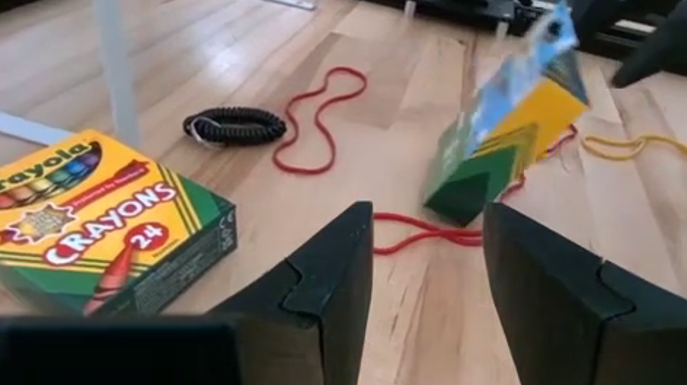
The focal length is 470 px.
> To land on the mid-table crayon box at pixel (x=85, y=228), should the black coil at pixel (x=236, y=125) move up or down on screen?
Down.
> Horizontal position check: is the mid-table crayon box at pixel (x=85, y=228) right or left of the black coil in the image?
Left.
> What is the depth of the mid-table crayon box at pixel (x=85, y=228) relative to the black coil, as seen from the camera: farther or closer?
Closer.
